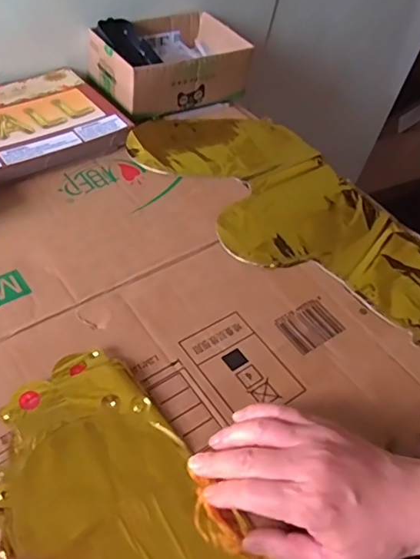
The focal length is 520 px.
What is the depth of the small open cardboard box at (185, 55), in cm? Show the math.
Opposite edges: (89, 74), (253, 46)
True span ≈ 22.3 cm
Apparent span = √((253 − 89)² + (74 − 46)²) = 166 px
Depth = focal length × true span ÷ apparent span = 520 × 22.3 ÷ 166 = 69.9 cm
